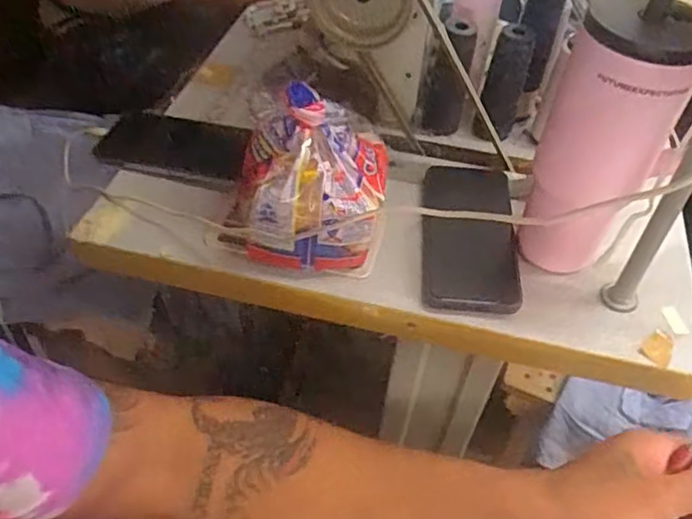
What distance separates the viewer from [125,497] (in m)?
0.361

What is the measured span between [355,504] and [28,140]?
2.459 feet

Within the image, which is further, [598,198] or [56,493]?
[598,198]

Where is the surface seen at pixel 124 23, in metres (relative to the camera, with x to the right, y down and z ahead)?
(-0.327, -0.348, 0.912)

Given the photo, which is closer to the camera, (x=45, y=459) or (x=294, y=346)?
(x=45, y=459)

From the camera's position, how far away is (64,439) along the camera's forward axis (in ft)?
1.000

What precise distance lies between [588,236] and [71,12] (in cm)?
80.8

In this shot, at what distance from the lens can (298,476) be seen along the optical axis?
0.386m

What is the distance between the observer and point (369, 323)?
0.519 m

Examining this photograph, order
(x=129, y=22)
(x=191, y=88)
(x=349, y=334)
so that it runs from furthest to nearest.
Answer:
(x=349, y=334), (x=129, y=22), (x=191, y=88)

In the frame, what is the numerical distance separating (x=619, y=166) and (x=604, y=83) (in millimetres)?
76

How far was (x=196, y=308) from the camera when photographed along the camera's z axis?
103.6cm

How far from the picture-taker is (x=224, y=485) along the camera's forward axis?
0.382 meters

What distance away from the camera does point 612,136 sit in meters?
0.437

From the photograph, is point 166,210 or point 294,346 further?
point 294,346

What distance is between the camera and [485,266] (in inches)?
29.44

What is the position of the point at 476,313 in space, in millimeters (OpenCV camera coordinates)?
(108, 44, 509)

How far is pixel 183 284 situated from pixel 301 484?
8.90 inches

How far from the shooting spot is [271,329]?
3.981 ft

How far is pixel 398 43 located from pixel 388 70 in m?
0.040

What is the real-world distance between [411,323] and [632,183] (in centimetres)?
20.1

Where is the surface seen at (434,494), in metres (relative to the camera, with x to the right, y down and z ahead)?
(0.054, 0.145, 0.382)

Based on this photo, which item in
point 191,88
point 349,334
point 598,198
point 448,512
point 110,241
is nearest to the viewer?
point 448,512
